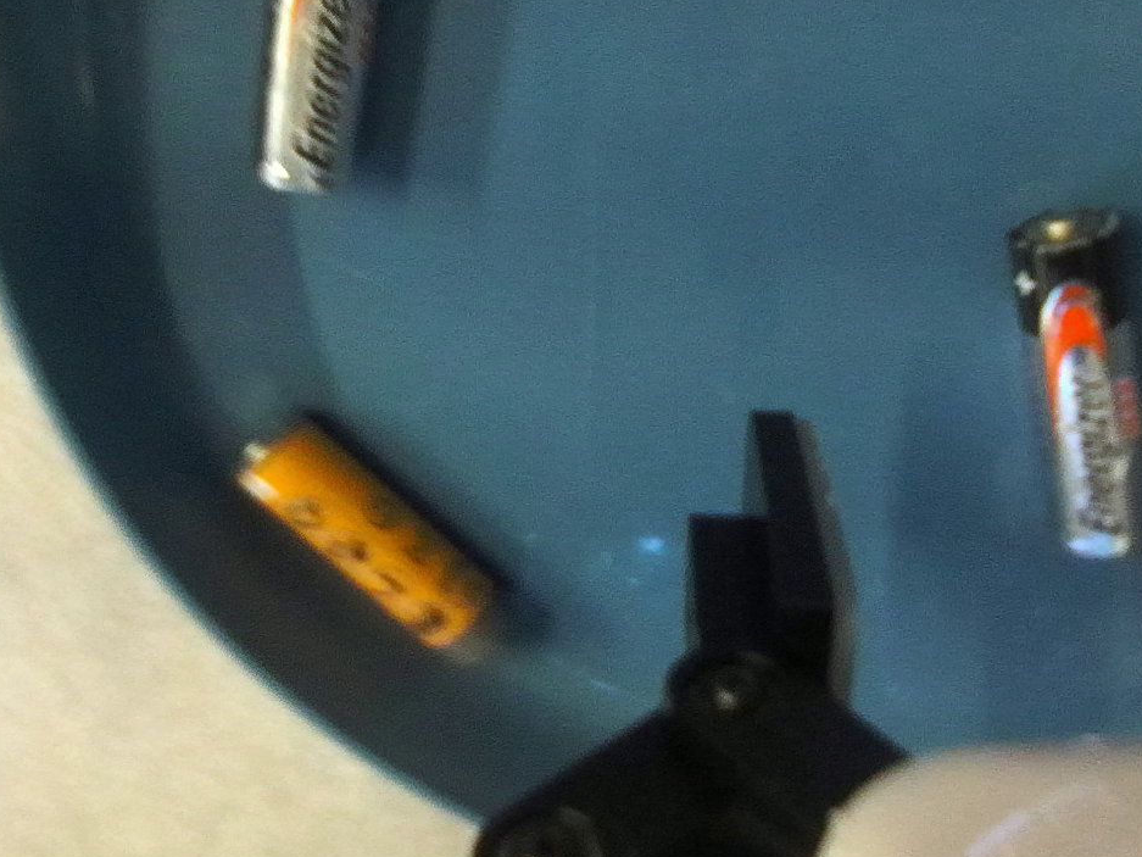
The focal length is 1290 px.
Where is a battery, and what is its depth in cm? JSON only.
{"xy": [1069, 241], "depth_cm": 17.0}
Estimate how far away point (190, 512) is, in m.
0.196
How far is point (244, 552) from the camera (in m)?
0.201
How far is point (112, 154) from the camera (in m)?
0.182
